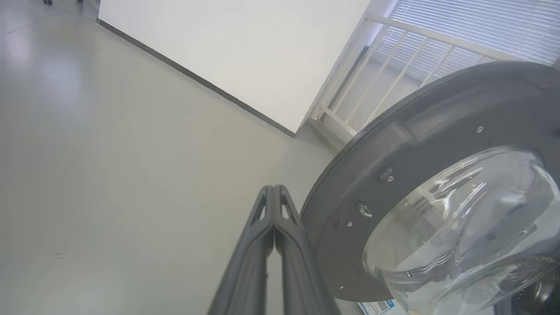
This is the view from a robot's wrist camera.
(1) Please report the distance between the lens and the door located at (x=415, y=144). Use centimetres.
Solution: Close to 17.9 cm.
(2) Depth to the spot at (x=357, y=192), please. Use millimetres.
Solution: 207 mm.
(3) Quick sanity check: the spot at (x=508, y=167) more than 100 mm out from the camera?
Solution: yes
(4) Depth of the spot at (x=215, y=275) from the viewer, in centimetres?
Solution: The camera is 52.6 cm from the spot at (x=215, y=275).
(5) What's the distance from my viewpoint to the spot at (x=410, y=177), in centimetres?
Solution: It's roughly 19.5 cm from the lens.
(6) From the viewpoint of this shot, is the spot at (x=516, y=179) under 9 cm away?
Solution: no
